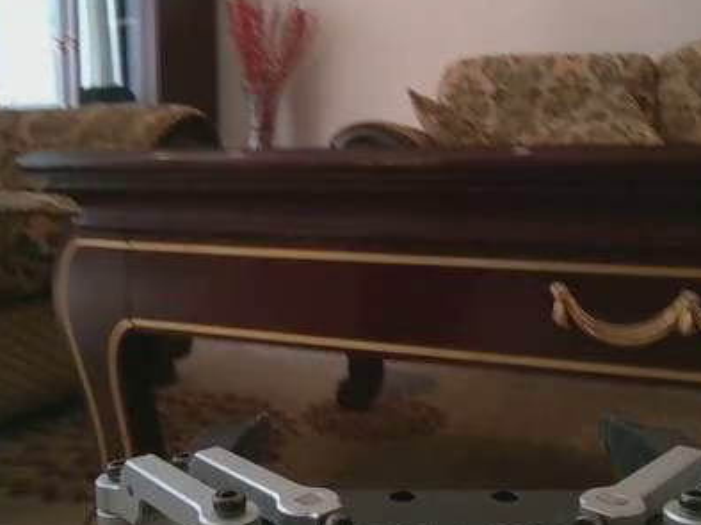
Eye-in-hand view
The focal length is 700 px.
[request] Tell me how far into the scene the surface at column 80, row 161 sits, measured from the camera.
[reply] 77.9 centimeters.
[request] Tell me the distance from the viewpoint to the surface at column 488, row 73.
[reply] 234.6 centimeters.
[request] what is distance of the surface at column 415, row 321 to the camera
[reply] 66.9 centimeters.
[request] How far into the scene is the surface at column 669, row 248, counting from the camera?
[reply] 56.2 centimeters.
